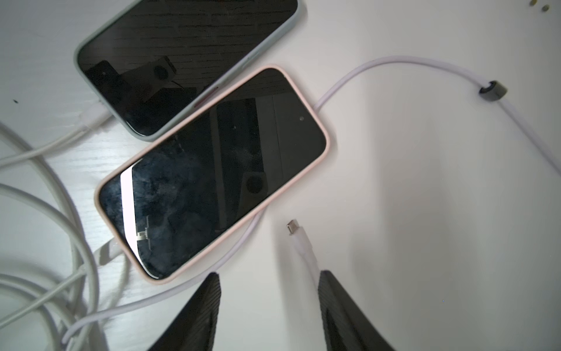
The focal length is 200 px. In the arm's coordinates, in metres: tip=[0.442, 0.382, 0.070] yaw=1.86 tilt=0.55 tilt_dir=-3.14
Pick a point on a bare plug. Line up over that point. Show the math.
Bare plug: pixel (292, 226)
Going straight down, the gripper lands at: (260, 248)
Error right in the picture: about 0.024 m
Error up in the picture: about 0.015 m
Picture right, in the arm's axes = (cos(yaw), sin(yaw)) = (cos(1.86), sin(1.86)) = (-0.285, 0.958)
Picture up, in the arm's axes = (-sin(yaw), cos(yaw)) = (-0.958, -0.285)
Move = error right * picture right + error up * picture up = 0.024 * (-0.285, 0.958) + 0.015 * (-0.958, -0.285) = (-0.021, 0.019) m
Target = tip + move = (0.442, 0.382) + (-0.021, 0.019) = (0.421, 0.401) m
Length of the move = sqrt((-0.021)^2 + 0.019^2) = 0.028 m
Already lined up (within 0.02 m)? 0.028 >= 0.02, so no
